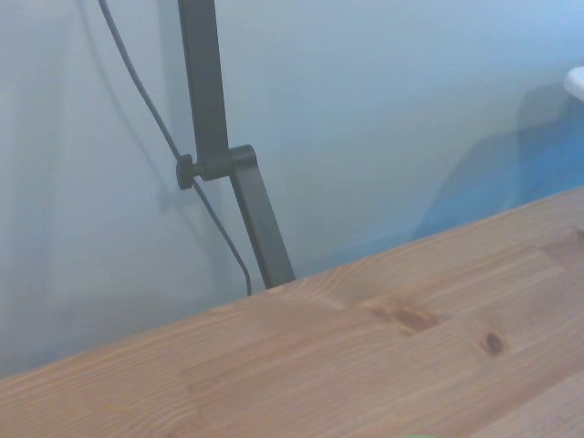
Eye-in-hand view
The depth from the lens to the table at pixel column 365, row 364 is 400mm.
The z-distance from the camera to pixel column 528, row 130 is 1052mm.
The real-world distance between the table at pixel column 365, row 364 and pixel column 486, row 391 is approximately 85mm.
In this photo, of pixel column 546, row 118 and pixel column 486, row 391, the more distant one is pixel column 546, row 118.
